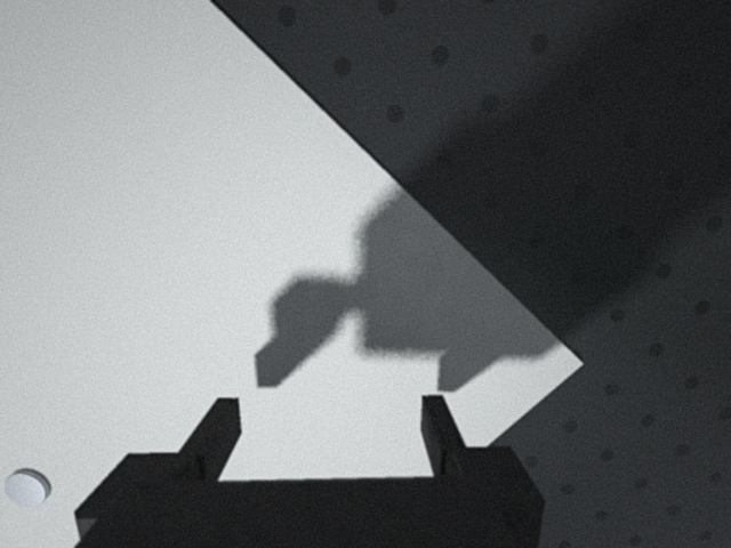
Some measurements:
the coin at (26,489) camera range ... 14.6cm
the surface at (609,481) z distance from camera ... 14.8cm
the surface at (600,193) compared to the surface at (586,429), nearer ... the surface at (600,193)
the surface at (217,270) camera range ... 12.5cm
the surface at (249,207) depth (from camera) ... 12.0cm
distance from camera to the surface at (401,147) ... 11.6cm
